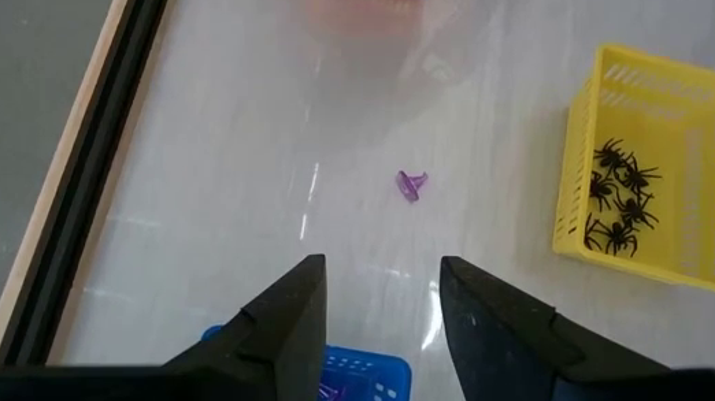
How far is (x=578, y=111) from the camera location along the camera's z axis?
0.324 m

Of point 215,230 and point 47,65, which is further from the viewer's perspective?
point 47,65

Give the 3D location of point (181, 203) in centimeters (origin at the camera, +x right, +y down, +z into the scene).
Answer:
(-12.4, 0.2, 30.9)

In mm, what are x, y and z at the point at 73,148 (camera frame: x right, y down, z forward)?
(-199, -36, 302)

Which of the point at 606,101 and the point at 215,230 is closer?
the point at 215,230

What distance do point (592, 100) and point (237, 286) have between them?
268 millimetres

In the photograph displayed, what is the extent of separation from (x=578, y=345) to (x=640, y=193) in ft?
1.060

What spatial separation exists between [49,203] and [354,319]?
0.221 meters

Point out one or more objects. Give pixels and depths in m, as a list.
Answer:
- purple trinket [410, 185]: 0.325 m

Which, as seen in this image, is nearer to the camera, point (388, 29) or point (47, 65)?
point (388, 29)

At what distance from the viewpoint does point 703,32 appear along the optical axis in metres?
0.386

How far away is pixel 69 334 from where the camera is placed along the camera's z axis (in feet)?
0.916

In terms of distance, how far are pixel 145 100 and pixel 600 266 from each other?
35.5 centimetres

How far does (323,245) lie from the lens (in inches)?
12.15

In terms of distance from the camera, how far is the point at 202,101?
331mm

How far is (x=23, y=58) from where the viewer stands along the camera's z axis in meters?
1.228

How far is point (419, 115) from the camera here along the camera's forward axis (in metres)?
0.342

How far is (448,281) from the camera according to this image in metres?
0.100
